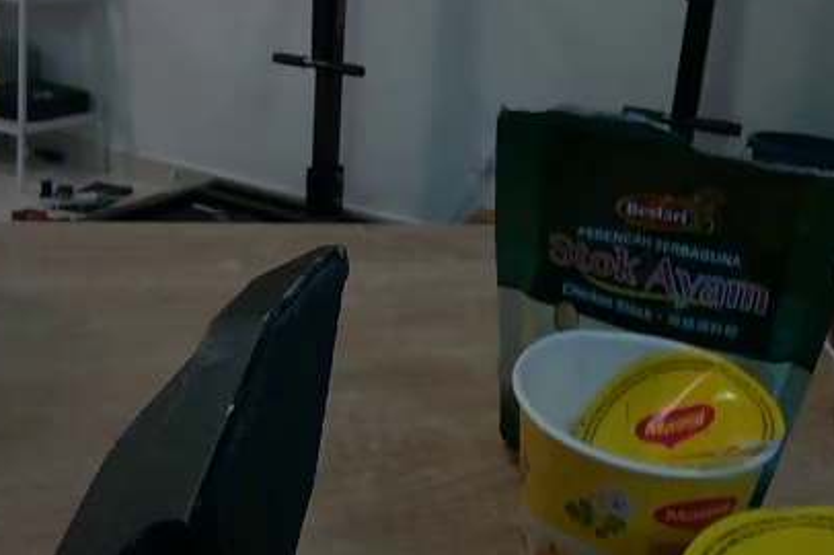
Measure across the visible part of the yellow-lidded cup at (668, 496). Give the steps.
Physical size ≈ 8.0 cm
Opposite edges: (522, 502), (750, 494)
Size in pixels = √((750 − 522)² + (502 − 494)²) = 228 px
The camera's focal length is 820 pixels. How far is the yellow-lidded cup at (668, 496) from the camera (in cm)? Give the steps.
Distance = focal length × physical size ÷ size in pixels = 820 × 8.0 ÷ 228 = 28.8 cm
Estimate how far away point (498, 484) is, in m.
0.363
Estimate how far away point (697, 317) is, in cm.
35.7
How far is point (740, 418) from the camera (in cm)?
29.6
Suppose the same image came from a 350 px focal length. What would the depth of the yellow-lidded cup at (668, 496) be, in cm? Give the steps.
Distance = focal length × physical size ÷ size in pixels = 350 × 8.0 ÷ 228 = 12.3 cm
